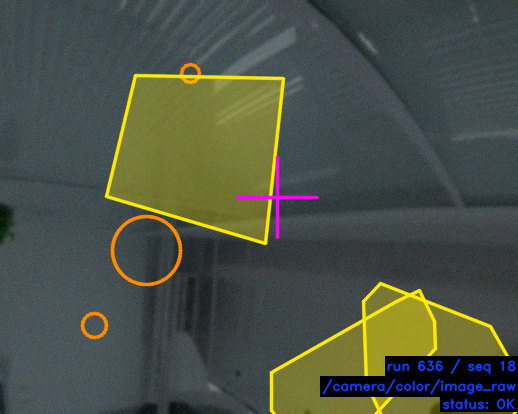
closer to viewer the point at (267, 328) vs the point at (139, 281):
the point at (267, 328)
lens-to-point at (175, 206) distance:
149 cm
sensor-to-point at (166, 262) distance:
315 cm
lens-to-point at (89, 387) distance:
248 cm
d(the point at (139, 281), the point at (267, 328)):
174 cm
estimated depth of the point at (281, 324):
261 cm
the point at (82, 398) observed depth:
238 cm
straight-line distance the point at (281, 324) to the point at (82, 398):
278 cm
